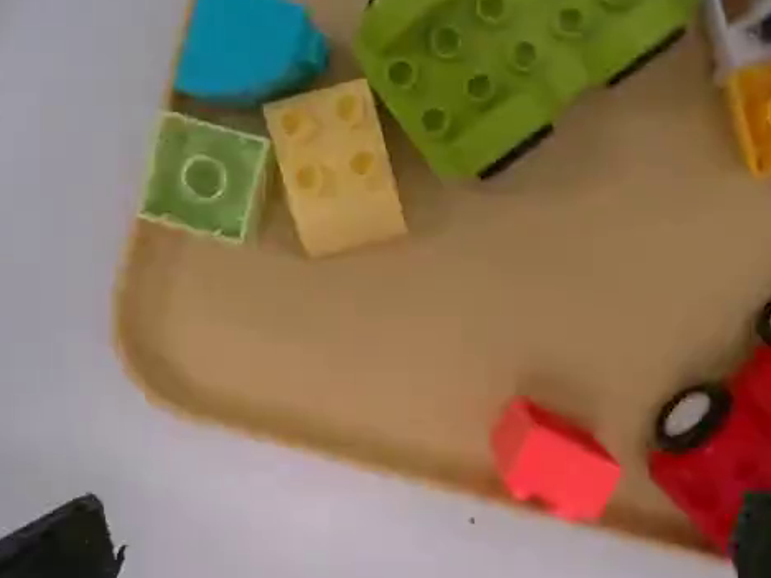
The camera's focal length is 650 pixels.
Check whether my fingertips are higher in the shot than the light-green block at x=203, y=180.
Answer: No.
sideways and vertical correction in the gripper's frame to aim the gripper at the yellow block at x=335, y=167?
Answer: Go 2.6 cm left and 2.3 cm up.
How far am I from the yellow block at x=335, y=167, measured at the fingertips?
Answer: Estimated at 12.4 cm.
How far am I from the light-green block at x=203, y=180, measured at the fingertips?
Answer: Estimated at 13.5 cm.
